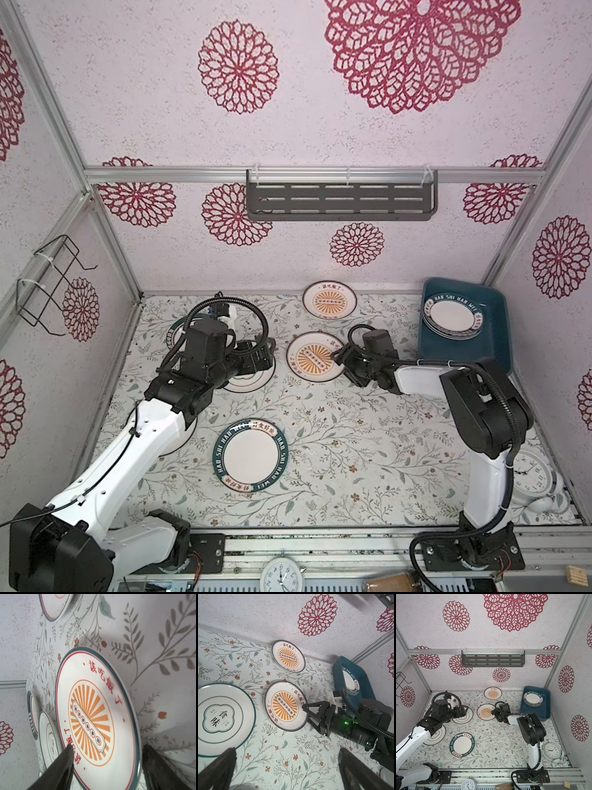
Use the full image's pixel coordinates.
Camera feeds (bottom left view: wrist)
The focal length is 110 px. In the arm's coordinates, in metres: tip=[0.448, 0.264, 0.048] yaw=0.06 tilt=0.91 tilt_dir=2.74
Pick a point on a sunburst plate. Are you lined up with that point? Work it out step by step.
Sunburst plate: pixel (92, 719)
Spot straight below the gripper: (123, 742)
Gap right in the image ≈ -0.053 m
Gap up in the image ≈ 0.007 m
Image right, in the arm's axes = (cos(yaw), sin(yaw)) = (cos(0.06), sin(0.06)) = (0.998, 0.060)
Image up, in the arm's axes = (-sin(yaw), cos(yaw)) = (-0.060, 0.998)
Move = gap right · image right + gap up · image up = -0.053 · (0.998, 0.060) + 0.007 · (-0.060, 0.998) = (-0.053, 0.004) m
Target = tip + move = (0.448, 0.264) + (-0.053, 0.004) = (0.395, 0.268) m
Distance to move = √((-0.053)² + 0.004²) = 0.053 m
Lined up (within 0.02 m)? 0.053 ≥ 0.02, so no
